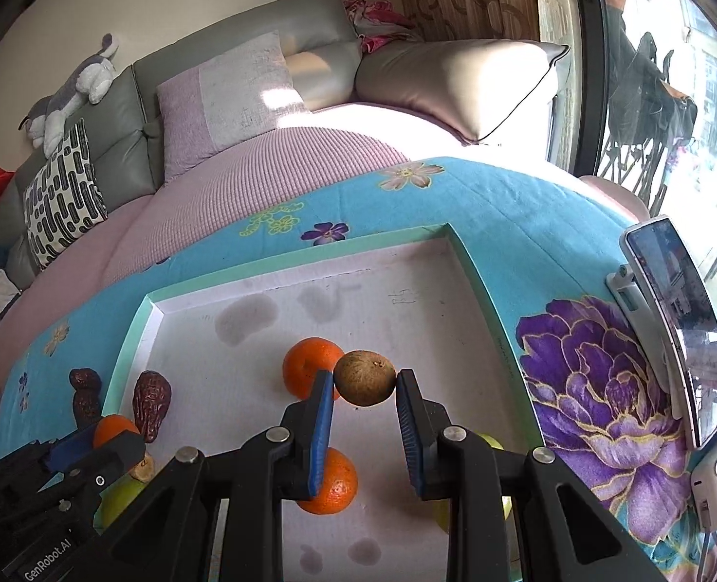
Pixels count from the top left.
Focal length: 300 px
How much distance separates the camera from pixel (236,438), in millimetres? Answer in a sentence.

From the lens, pixel (236,438) is about 164 millimetres away.

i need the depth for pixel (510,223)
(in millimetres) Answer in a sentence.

The camera sees pixel (510,223) at a depth of 244 millimetres.

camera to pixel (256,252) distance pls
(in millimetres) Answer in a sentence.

Pixel (256,252) sits 297 millimetres from the camera.

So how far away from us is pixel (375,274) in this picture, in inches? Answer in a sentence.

Pixel (375,274) has a depth from the camera of 9.3 inches.

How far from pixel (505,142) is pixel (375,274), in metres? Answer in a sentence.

A straight line from pixel (375,274) to pixel (505,142) would be 0.374 metres long.

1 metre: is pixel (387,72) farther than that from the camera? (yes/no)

No.

